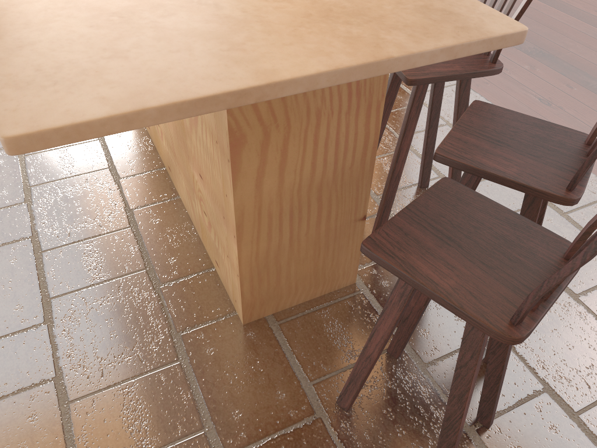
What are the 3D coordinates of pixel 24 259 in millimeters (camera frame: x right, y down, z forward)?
(-1244, 160, 2346)

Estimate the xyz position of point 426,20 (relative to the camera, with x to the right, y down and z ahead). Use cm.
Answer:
(32, -50, 128)

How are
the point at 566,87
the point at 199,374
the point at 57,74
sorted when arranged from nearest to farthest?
the point at 57,74, the point at 199,374, the point at 566,87

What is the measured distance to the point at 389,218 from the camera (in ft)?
8.58

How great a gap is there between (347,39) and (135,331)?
1.46 m

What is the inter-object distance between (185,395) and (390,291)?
956 mm

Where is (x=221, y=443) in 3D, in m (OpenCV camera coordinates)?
(-0.26, 0.75, 1.76)

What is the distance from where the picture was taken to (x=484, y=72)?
1973 millimetres

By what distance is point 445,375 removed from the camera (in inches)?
77.7

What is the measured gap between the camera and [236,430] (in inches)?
70.7

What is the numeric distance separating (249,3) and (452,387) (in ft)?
3.76

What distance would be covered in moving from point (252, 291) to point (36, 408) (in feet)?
2.84

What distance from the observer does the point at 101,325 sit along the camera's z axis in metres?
2.09

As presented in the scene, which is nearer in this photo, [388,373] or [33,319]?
[388,373]

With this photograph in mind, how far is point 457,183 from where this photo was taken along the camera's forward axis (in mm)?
1458

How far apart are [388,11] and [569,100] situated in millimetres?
2777

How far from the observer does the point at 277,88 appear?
41.1 inches

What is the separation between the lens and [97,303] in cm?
218

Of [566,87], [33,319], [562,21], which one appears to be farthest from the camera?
[562,21]

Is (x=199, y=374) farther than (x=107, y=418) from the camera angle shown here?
Yes

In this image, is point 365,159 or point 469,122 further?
point 365,159

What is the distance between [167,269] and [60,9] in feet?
4.22

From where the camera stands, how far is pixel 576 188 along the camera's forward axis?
1.46 metres
